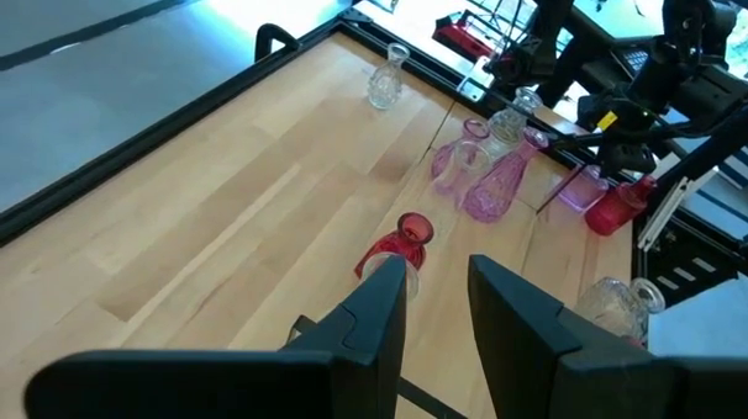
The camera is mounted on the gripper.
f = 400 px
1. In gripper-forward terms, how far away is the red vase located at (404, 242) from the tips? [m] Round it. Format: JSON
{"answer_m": 0.27}
